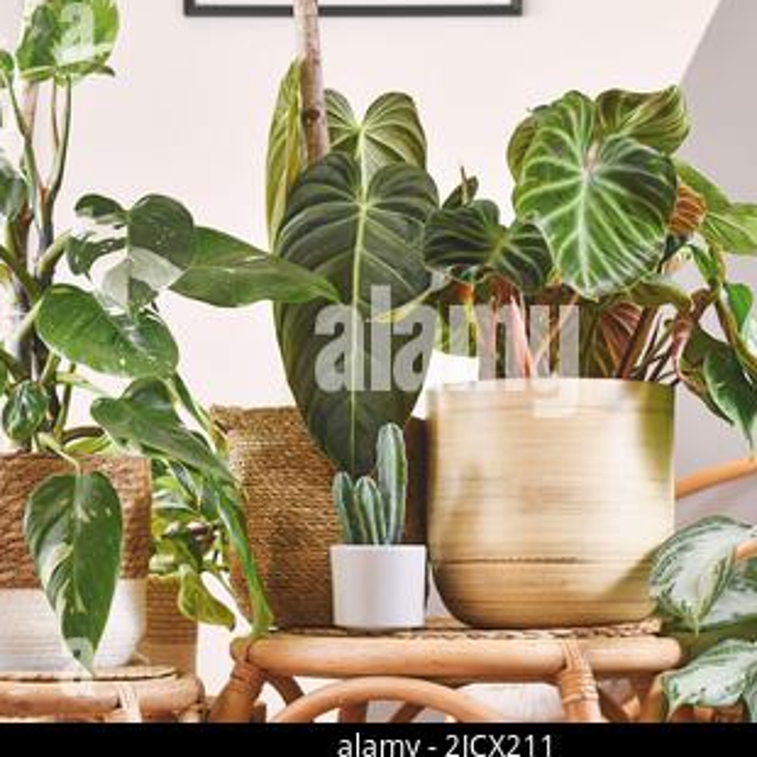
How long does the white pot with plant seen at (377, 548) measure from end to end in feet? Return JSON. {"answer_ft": 0.5}
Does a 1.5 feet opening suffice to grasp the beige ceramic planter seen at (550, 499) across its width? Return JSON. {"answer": true}
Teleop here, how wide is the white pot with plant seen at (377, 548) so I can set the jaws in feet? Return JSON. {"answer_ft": 0.2}
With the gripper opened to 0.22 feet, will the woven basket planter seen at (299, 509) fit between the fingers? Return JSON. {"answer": false}
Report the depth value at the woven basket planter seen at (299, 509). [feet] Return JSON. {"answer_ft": 5.7}
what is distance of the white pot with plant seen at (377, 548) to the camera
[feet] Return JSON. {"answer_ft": 5.5}
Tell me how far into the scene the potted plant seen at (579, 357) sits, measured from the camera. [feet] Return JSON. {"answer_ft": 5.9}
